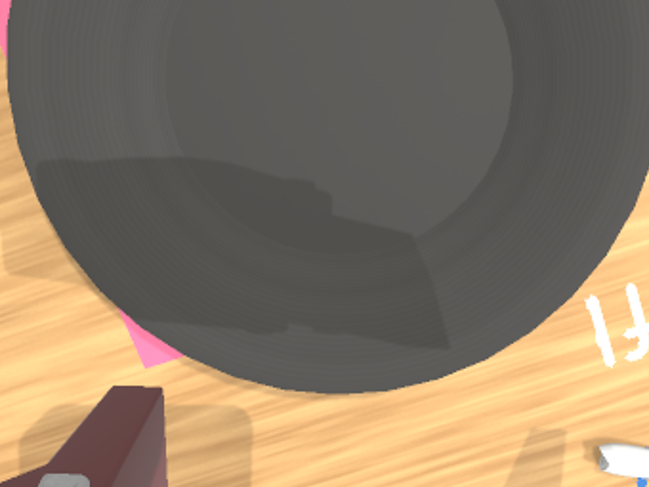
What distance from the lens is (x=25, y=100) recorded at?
0.675 ft

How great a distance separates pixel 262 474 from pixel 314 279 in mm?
61

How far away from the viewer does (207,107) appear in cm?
21.7

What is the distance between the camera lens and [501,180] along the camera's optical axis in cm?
21.6

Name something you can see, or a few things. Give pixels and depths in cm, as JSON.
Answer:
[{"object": "plate", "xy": [336, 63], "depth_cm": 21.3}]

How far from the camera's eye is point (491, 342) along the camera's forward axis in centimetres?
21.7

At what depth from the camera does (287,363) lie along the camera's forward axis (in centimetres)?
22.1

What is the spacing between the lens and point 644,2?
195 mm

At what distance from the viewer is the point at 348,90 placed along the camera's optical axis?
21.4 cm

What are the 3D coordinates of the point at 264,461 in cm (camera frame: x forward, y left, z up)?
(24.6, 1.6, -5.9)

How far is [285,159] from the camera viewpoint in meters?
0.219

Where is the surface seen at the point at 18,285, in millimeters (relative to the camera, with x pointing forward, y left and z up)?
(235, 78, -11)
